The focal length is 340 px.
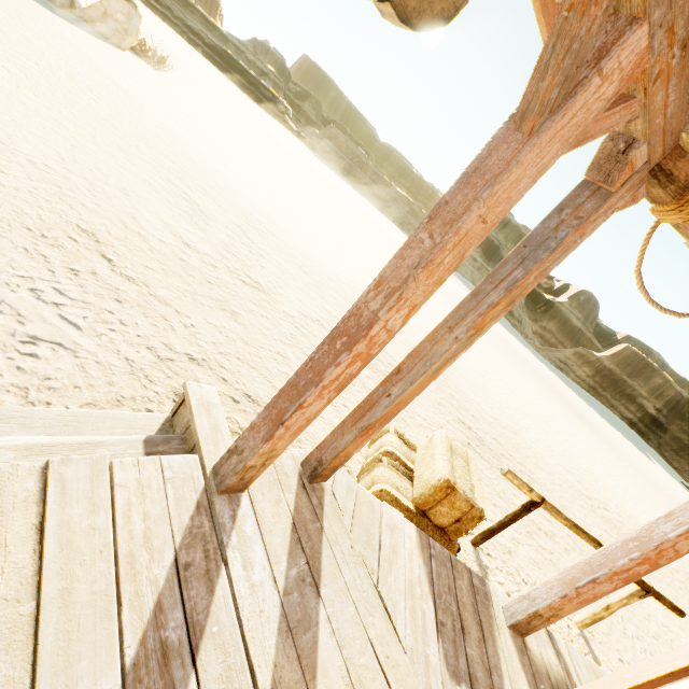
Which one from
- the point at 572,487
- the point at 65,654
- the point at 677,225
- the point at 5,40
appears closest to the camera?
the point at 65,654

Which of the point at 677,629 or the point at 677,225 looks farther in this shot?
the point at 677,629

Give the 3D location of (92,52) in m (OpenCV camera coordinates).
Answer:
(-7.45, -8.63, 10.17)

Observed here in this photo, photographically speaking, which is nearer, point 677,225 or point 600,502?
point 677,225

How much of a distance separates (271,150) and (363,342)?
89.7 feet

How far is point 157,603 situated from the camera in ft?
4.71

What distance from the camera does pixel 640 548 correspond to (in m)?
2.38

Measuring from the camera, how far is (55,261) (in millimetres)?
3088

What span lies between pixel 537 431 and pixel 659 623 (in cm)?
632

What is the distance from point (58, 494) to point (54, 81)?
334 inches

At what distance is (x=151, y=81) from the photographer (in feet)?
43.0

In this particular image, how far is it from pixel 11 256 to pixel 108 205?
6.33 ft

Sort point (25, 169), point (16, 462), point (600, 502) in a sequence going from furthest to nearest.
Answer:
1. point (600, 502)
2. point (25, 169)
3. point (16, 462)

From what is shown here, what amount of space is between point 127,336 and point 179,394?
2.31 ft

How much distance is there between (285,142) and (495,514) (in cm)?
5041

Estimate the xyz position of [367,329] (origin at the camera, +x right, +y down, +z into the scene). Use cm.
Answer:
(10, -6, 150)

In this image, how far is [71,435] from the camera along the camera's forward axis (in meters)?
1.96

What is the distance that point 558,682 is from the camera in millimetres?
2670

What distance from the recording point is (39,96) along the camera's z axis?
5457 millimetres

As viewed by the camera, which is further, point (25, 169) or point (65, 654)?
point (25, 169)

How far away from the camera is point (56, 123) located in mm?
5152

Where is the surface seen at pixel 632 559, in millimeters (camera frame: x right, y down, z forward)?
(1984, 1479, 2373)

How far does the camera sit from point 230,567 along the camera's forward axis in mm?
1718
